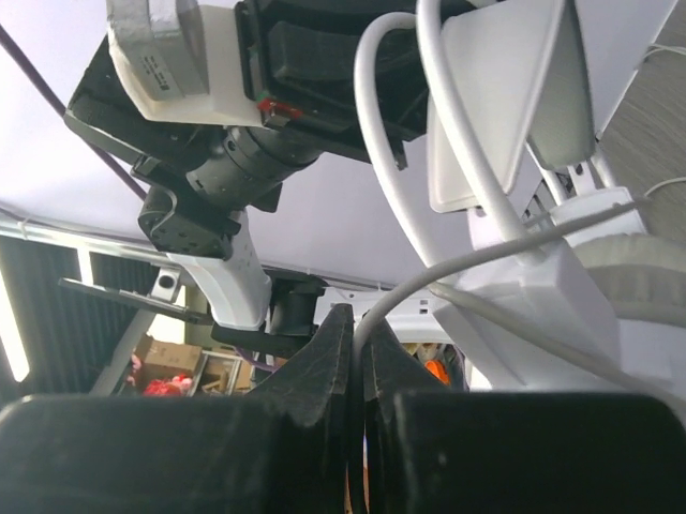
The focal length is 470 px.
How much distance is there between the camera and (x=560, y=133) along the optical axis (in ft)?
0.771

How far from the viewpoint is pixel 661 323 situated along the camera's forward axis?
0.455 feet

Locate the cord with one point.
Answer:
(413, 285)

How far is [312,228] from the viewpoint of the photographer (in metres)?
0.800

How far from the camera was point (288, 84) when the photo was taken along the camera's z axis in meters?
0.194

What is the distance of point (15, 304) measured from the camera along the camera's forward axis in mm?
3254

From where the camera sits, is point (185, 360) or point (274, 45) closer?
point (274, 45)

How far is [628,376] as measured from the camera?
0.127 metres

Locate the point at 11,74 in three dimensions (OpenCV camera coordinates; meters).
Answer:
(-0.465, -0.257, 0.673)

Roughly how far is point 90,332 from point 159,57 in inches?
173.93

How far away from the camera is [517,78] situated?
5.20 inches

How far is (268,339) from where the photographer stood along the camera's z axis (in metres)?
0.522

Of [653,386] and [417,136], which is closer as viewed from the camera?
[653,386]

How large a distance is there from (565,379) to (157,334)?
4654 mm

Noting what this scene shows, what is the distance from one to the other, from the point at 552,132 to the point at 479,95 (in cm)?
11.8

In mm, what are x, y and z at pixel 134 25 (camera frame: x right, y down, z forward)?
(-70, -78, 160)

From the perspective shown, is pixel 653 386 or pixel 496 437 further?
pixel 653 386

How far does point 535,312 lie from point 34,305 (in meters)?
3.999
